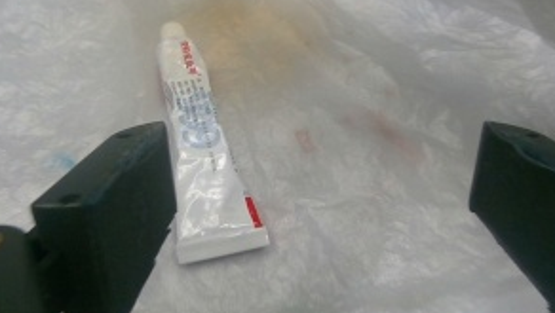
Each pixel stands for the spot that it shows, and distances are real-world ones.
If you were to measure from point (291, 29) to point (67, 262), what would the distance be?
0.689 ft

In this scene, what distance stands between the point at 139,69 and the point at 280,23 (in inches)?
3.54

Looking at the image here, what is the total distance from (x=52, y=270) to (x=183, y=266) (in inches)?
3.27

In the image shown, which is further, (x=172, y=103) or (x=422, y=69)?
(x=422, y=69)

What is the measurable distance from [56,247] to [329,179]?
12.9 centimetres

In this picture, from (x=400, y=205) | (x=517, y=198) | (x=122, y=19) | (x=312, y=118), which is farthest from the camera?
(x=122, y=19)

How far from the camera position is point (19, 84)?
202 millimetres

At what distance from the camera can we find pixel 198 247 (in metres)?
0.154

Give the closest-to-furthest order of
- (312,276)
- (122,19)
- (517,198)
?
1. (517,198)
2. (312,276)
3. (122,19)

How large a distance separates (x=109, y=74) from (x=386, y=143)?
5.61 inches

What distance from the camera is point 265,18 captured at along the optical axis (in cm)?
25.9

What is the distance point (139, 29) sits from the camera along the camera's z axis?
23.8 cm

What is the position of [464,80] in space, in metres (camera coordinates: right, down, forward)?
(0.113, -0.046, 0.244)

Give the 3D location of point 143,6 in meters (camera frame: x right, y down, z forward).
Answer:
(-0.079, -0.089, 0.252)

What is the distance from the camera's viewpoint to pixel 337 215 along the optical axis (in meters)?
0.173

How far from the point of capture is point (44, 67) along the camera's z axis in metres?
0.211

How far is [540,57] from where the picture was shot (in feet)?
0.892

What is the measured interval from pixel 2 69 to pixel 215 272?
148 mm

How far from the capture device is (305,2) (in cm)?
27.4

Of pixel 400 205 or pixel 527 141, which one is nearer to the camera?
pixel 527 141

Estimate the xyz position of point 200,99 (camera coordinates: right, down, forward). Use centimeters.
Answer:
(-3.4, -2.6, 19.1)

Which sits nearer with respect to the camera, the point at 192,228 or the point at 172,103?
the point at 192,228

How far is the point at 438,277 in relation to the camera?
0.159 m
